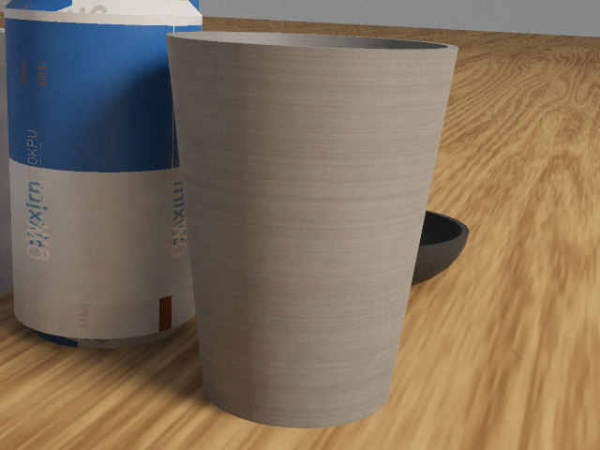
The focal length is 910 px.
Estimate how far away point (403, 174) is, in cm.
25.2
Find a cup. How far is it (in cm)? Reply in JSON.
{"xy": [304, 212], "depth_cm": 24.5}
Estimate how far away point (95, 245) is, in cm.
30.7
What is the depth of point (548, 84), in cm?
152.8
